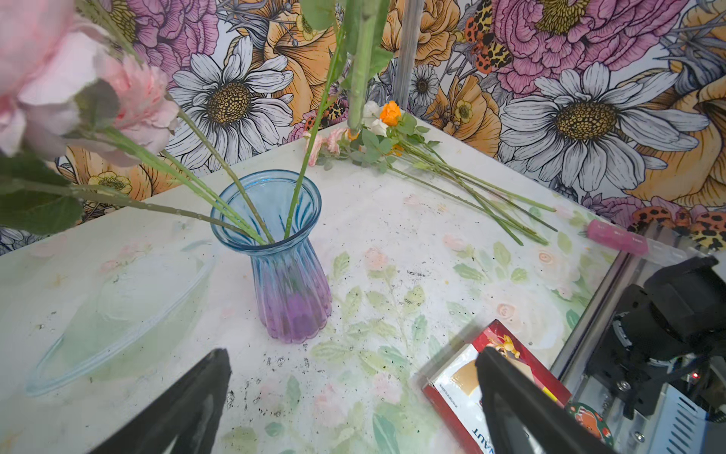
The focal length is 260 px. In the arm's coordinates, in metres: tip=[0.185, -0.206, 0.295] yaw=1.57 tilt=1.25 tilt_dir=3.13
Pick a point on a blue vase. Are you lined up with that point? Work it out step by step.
Blue vase: pixel (291, 281)
Going straight down, the gripper lands at: (347, 451)
Error right in the image ~ -0.062 m
Error up in the image ~ 0.123 m
Image right, in the arm's axes = (cos(yaw), sin(yaw)) = (cos(1.57), sin(1.57)) = (0.001, 1.000)
Image up, in the arm's axes = (-sin(yaw), cos(yaw)) = (-1.000, 0.001)
Move = error right * image right + error up * image up = -0.062 * (0.001, 1.000) + 0.123 * (-1.000, 0.001) = (-0.123, -0.062) m
New position = tip + move = (0.185, -0.206) + (-0.123, -0.062) = (0.062, -0.268) m
Distance to move = sqrt((-0.123)**2 + (-0.062)**2) = 0.138 m
Lined up (within 0.02 m)? 0.138 >= 0.02, so no
